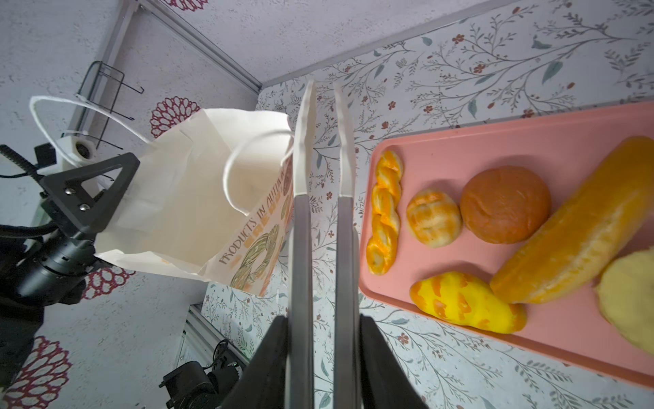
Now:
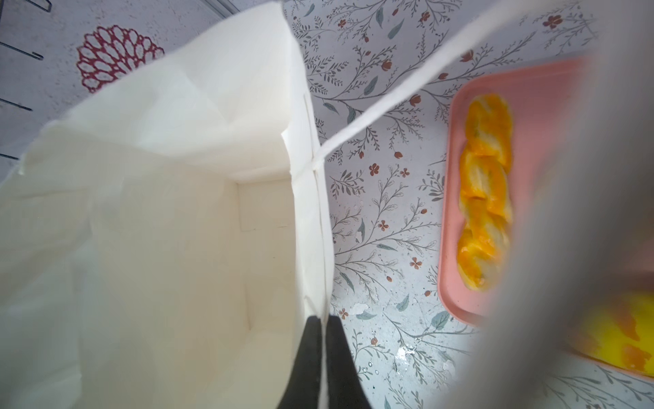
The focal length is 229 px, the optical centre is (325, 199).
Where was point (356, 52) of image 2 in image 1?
[325, 117]
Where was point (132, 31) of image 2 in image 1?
[185, 99]
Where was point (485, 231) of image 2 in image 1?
[378, 234]
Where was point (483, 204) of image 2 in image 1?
[379, 218]
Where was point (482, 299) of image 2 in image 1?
[380, 282]
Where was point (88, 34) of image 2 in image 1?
[159, 102]
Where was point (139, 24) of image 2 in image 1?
[190, 94]
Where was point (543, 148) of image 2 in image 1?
[418, 185]
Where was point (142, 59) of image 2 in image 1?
[189, 116]
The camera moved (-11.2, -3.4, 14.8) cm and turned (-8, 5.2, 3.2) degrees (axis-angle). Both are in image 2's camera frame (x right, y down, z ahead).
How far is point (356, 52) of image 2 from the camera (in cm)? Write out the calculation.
Same point in image 1: (325, 117)
Lens distortion: small, but non-square pixels can throw off triangulation
Depth ~ 38.0 cm
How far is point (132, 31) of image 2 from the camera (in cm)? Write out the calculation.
Same point in image 1: (185, 99)
Lens distortion: small, but non-square pixels can throw off triangulation
Depth ~ 44.6 cm
